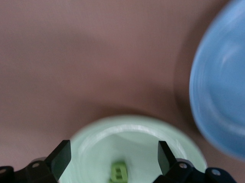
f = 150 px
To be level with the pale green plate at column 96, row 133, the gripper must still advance 1.1 inches.
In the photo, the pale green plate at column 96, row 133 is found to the left of the gripper.
